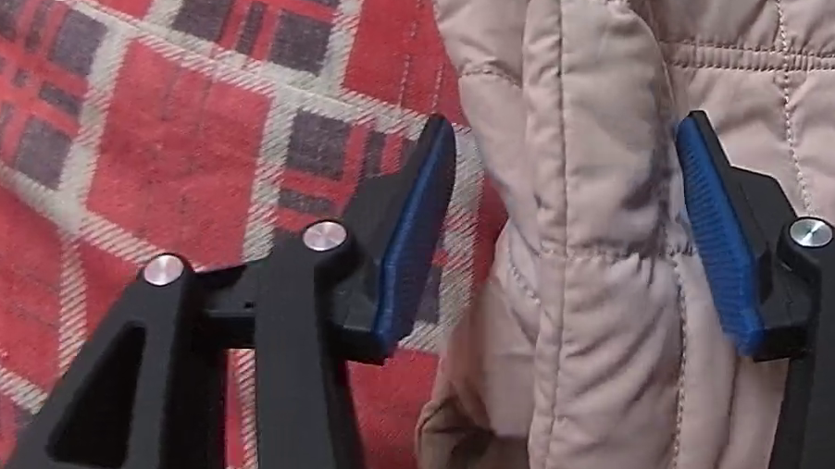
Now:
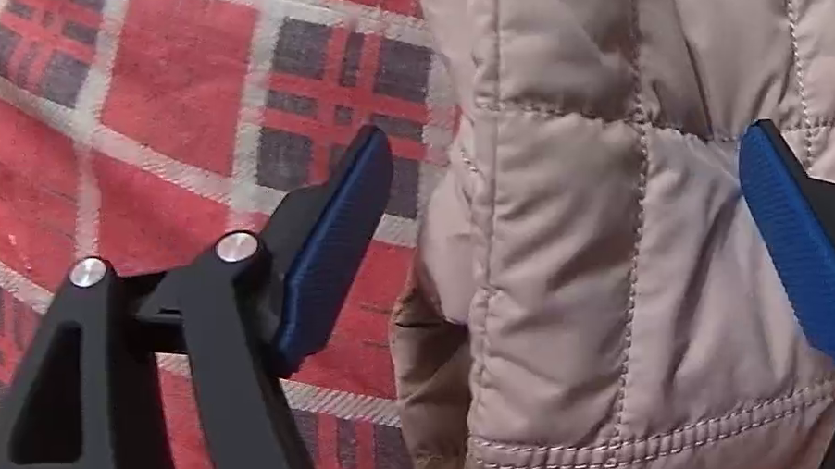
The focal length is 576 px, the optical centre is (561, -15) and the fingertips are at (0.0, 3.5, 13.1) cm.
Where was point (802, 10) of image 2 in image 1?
[799, 135]
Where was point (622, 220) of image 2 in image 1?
[670, 348]
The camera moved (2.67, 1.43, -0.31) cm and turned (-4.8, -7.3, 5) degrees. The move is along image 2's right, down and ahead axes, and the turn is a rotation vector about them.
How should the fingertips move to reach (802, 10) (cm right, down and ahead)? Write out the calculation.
Match in image 1: (799, 135)
Lens distortion: too large to triangulate
Depth ≈ 14.8 cm
Right of the camera ≈ 6.6 cm
Down from the camera ≈ 0.7 cm
From the fingertips = (right, down, depth) - fingertips = (6.6, 0.7, 14.8) - (0.0, 3.5, 13.1) = (6.6, -2.8, 1.7) cm
Is that point where the fingertips would close? no
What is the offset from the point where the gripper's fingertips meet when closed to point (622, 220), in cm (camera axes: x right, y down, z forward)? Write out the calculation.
Match in image 1: (670, 348)
Lens distortion: too large to triangulate
Depth ≈ 9.6 cm
Right of the camera ≈ 1.1 cm
Down from the camera ≈ 4.2 cm
From the fingertips = (right, down, depth) - fingertips = (1.1, 4.2, 9.6) - (0.0, 3.5, 13.1) = (1.1, 0.7, -3.5) cm
Is that point where the fingertips would close? maybe
